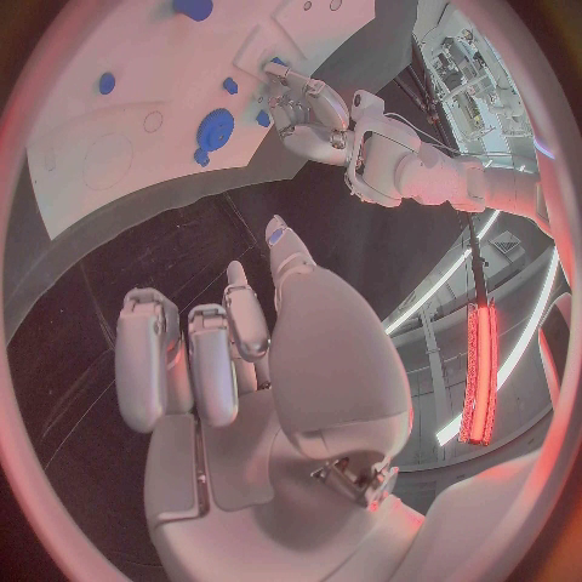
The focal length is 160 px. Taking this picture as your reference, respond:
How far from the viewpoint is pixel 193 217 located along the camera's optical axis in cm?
71.0

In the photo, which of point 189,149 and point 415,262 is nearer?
point 189,149

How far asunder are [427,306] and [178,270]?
138.66 inches

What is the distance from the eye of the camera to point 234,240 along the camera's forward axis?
2.848 feet

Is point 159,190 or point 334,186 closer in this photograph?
point 159,190

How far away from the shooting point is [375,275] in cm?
103.3

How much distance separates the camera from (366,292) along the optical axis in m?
1.081

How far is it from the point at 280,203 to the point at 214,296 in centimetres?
55.3

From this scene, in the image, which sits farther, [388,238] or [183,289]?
[388,238]

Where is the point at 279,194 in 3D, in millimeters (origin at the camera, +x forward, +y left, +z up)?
(872, 33, 439)

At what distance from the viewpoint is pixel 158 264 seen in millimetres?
596

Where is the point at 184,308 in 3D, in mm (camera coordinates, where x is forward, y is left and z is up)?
(667, 461, -66)

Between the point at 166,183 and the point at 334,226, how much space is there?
0.893m

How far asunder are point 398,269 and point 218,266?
1.166 m

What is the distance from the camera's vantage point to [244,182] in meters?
0.426

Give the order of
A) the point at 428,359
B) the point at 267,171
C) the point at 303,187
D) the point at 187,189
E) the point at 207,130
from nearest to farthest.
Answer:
the point at 207,130 → the point at 187,189 → the point at 267,171 → the point at 303,187 → the point at 428,359

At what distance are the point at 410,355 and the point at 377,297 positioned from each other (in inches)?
78.66

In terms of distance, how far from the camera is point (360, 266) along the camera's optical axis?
1.016 meters

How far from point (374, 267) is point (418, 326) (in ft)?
8.072

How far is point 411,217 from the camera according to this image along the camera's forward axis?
0.856 m

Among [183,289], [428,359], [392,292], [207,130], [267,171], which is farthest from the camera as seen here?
[428,359]

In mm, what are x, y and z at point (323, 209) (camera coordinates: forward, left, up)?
(895, -221, 381)

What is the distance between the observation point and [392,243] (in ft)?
3.082
